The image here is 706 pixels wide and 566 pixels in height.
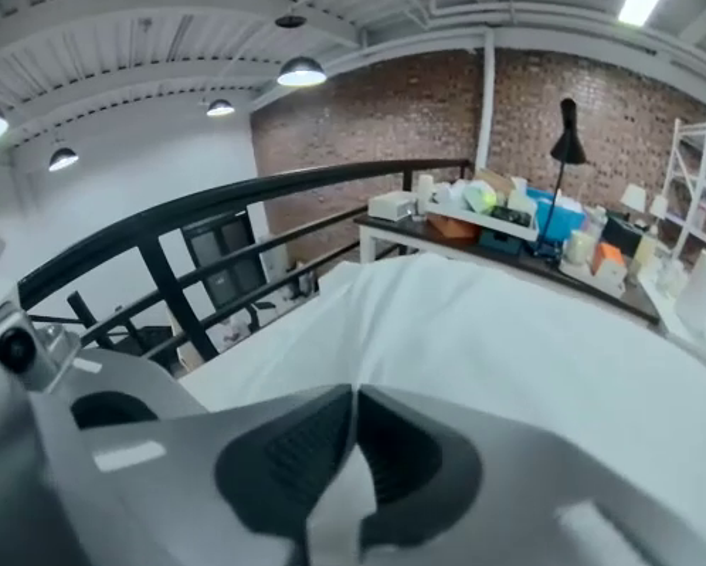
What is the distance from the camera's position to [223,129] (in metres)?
4.220

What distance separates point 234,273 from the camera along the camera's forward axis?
5.570 m

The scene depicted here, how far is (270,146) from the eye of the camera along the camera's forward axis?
4.727m

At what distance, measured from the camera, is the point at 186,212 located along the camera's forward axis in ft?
1.636

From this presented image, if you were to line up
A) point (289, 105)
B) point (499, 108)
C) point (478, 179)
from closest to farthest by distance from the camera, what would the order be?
1. point (478, 179)
2. point (499, 108)
3. point (289, 105)

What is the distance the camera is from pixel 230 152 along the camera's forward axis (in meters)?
4.643

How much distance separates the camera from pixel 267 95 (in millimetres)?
3798

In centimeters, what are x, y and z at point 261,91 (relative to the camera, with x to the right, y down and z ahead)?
(-234.0, -488.7, 411.0)

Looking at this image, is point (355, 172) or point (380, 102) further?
point (380, 102)

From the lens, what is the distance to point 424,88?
83.40 inches

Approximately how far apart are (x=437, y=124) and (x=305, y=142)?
108.95 inches

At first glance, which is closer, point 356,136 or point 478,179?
point 478,179

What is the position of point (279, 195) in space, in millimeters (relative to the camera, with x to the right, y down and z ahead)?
(-262, -316, 714)

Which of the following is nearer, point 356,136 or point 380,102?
point 380,102

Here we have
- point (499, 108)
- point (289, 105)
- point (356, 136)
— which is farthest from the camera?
point (289, 105)

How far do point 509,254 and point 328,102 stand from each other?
4123 millimetres

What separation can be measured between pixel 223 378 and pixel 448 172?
3064 millimetres

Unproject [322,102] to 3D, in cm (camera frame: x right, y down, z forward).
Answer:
(-55.9, -328.5, 319.7)

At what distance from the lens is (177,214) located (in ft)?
1.579

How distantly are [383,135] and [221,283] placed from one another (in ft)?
17.320

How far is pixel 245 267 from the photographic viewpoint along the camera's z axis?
579.5cm

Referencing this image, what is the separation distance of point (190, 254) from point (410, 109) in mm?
5780

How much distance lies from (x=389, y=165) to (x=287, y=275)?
82.5 cm
